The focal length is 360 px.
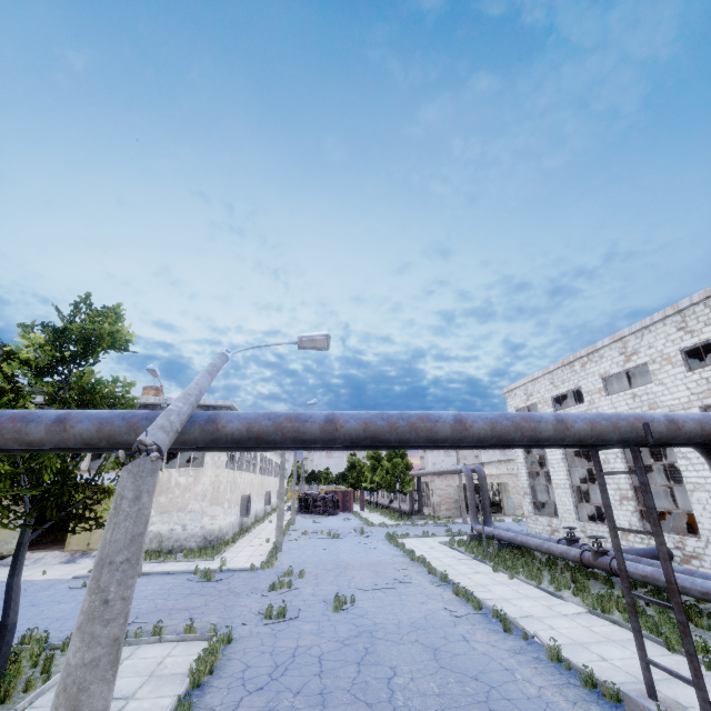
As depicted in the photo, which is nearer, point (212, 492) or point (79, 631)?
point (79, 631)

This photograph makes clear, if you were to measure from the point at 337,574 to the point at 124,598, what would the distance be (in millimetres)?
16204

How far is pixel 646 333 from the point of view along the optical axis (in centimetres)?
1720

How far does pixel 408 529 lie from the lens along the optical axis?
33469 millimetres

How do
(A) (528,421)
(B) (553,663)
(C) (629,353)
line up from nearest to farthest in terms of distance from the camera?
1. (A) (528,421)
2. (B) (553,663)
3. (C) (629,353)

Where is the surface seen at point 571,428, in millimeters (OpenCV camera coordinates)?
(3813, 1284, 6273)

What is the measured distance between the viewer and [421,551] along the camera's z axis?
2284cm

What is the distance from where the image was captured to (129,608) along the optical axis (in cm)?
362

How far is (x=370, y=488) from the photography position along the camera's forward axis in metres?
55.7

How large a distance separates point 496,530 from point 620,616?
36.5 ft

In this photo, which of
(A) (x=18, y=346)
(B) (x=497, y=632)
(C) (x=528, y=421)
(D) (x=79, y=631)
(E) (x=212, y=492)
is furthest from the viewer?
(E) (x=212, y=492)

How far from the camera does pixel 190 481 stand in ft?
82.1

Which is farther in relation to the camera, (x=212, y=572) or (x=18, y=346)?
(x=212, y=572)

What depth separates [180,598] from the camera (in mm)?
14266

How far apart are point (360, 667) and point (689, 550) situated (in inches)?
606

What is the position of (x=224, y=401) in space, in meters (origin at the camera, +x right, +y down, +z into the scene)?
(-9.75, 3.44, 26.55)

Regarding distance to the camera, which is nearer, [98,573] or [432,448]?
[98,573]

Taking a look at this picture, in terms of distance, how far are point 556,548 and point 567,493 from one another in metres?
6.75

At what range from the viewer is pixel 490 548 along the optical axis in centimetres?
2352

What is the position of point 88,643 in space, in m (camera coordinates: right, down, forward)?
(-2.48, 2.68, 3.30)

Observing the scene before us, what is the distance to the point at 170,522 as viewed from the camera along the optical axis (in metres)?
24.0

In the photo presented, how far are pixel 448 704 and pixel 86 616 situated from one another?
7.34 metres

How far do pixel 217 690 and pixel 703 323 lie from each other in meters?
20.6
